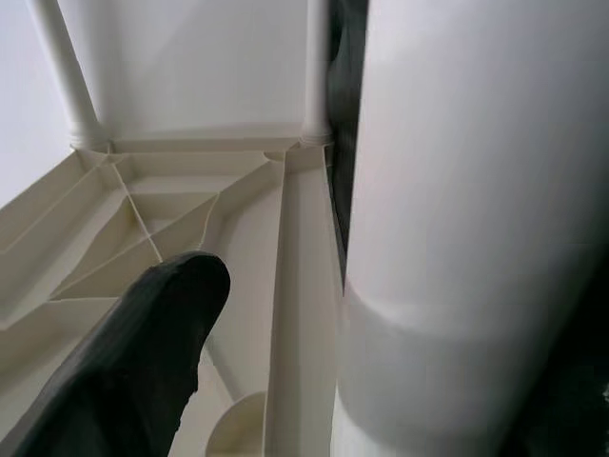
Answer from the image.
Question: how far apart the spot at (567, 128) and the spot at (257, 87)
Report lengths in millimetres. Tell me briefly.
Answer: Straight line: 512 mm.

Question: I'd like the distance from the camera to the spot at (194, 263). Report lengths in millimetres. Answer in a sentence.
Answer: It's about 85 mm away.

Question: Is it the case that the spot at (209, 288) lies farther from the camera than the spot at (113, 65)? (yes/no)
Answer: No.

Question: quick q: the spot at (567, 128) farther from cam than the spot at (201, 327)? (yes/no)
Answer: No.

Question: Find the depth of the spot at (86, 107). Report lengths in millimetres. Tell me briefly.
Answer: Roughly 517 mm from the viewpoint.

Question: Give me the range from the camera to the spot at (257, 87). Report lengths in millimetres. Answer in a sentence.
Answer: It's roughly 523 mm from the lens.

